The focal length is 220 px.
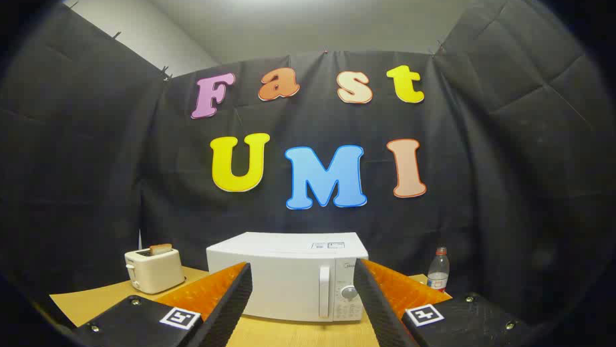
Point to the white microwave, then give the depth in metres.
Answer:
(286, 275), 0.439 metres

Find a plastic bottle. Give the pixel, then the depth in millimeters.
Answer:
[439, 269], 432 millimeters

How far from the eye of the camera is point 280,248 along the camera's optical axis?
0.520 m

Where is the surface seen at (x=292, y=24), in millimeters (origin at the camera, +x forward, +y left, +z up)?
(1896, 163, 1910)

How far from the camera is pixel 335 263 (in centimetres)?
42.4

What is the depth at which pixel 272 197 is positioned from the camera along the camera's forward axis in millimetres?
928

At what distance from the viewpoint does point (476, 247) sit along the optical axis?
699 mm

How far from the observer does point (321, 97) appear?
1031 mm

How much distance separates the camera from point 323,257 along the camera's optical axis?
1.422 feet

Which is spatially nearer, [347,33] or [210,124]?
[210,124]

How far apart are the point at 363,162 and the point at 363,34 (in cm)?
208.2

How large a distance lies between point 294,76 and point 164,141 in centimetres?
84.3

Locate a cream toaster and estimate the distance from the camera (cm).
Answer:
[154, 269], 51.8 cm

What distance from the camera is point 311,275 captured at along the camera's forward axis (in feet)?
1.411

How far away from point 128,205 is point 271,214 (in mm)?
786

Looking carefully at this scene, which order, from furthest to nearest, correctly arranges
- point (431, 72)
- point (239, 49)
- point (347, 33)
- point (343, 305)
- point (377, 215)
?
point (239, 49)
point (347, 33)
point (431, 72)
point (377, 215)
point (343, 305)

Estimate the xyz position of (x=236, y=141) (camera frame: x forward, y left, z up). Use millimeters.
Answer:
(1017, 346, 180)

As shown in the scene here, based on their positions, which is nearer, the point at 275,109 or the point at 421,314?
the point at 421,314

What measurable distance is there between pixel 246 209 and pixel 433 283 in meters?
0.789

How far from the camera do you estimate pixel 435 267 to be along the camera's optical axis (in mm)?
441

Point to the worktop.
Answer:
(263,345)
